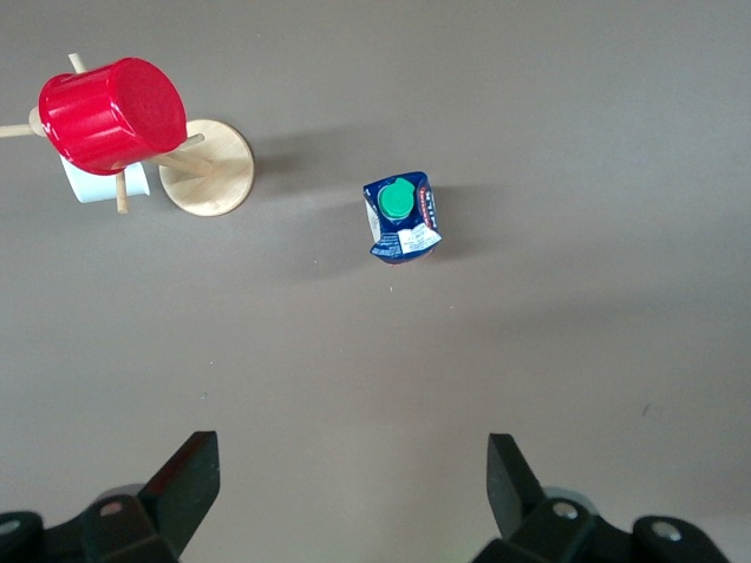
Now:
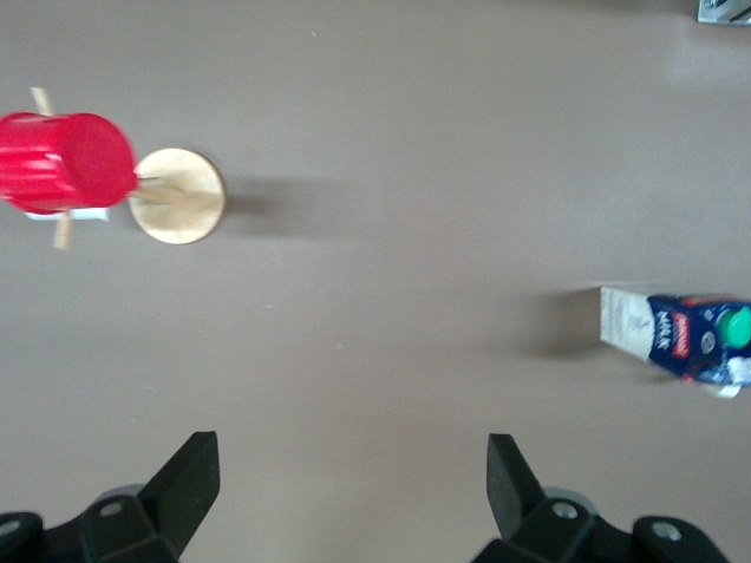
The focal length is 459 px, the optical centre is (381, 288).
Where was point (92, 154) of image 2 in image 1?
[144, 100]
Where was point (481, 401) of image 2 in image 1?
[538, 321]
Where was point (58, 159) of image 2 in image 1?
[115, 108]
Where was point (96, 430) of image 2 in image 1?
[167, 412]
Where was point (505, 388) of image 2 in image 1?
[561, 304]
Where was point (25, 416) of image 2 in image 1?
[98, 409]
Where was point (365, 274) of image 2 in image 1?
hidden
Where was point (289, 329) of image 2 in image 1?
[338, 281]
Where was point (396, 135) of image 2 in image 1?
[412, 67]
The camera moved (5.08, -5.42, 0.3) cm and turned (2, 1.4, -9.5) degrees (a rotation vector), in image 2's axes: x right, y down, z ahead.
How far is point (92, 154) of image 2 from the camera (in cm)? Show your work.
Same point in image 1: (144, 100)
Lens distortion: small
Without the rotation = (144, 100) rotated by (-2, -1.4, 9.5) degrees = (166, 79)
Parallax in y = 79 - 154 = -75 px
Pixels from centre = 79 - 288 = -209 px
Depth = (focal length × move down - pixels from centre × move ahead) / parallax = (459 × (-5.42) - (-209) × 0.3) / (-75) = (-2487.78 - (-62.7)) / (-75) = -2425.08 / (-75) = 32.3 cm
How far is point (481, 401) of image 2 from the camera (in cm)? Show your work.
Same point in image 1: (538, 321)
Lens distortion: small
Without the rotation = (538, 321) rotated by (-2, -1.4, 9.5) degrees = (517, 361)
Parallax in y = 361 - 401 = -40 px
Pixels from centre = 361 - 288 = 73 px
Depth = (focal length × move down - pixels from centre × move ahead) / parallax = (459 × (-5.42) - 73 × 0.3) / (-40) = (-2487.78 - 21.9) / (-40) = -2509.68 / (-40) = 62.7 cm
